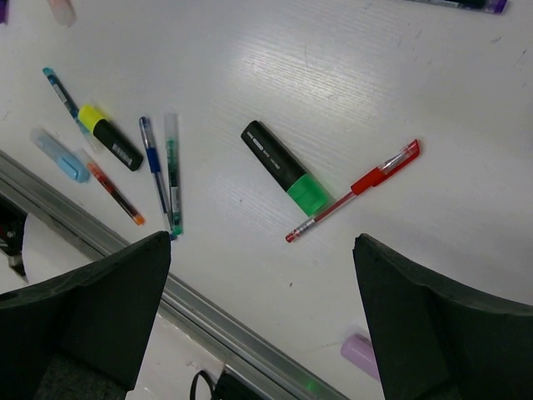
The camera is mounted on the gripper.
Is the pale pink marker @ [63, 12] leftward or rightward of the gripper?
left
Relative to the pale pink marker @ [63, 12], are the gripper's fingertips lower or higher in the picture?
lower
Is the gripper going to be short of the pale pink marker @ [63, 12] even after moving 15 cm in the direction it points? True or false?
true
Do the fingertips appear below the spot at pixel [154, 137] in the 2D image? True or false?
true
